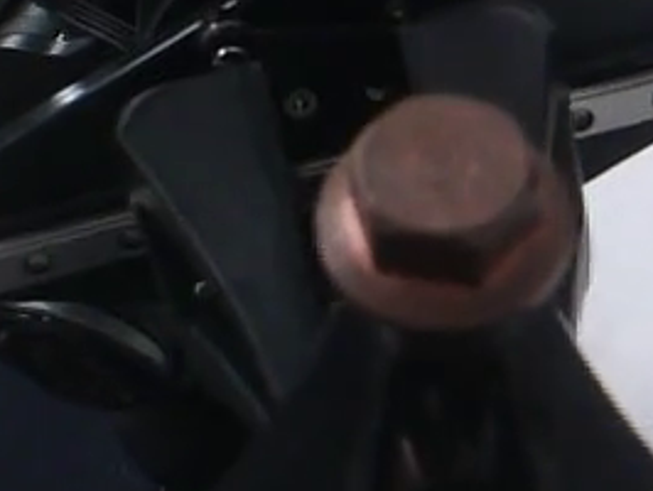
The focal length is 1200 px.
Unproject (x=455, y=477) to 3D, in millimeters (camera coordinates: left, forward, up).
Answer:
(-12, 111, -21)

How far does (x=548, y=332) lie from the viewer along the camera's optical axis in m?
0.111

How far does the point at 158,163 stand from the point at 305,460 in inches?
3.39

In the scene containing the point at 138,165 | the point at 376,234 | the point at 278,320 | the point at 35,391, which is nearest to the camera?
the point at 376,234

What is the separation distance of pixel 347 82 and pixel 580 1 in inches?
1.55

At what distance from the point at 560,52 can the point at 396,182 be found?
0.324 feet

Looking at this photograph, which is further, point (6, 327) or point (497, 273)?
point (6, 327)

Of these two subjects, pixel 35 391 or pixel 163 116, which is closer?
pixel 163 116

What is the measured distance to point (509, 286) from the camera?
0.098 m

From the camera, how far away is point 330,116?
19.0 cm

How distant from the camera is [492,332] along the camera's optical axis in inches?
4.10

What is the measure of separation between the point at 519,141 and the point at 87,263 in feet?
0.360

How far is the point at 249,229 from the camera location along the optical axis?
0.511ft

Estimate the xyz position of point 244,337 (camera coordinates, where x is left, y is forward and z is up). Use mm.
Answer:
(10, 149, -11)

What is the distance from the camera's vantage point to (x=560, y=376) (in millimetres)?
101

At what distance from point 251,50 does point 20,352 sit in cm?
24.9

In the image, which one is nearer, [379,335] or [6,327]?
[379,335]

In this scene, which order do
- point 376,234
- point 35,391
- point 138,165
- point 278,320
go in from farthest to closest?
point 35,391, point 138,165, point 278,320, point 376,234

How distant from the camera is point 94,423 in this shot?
26.65 inches

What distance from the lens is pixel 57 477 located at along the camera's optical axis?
2.199ft

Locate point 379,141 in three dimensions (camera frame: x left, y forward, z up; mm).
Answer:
(-4, 98, 8)

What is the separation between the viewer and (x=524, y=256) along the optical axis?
0.097 metres

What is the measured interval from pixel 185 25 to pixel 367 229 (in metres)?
0.097
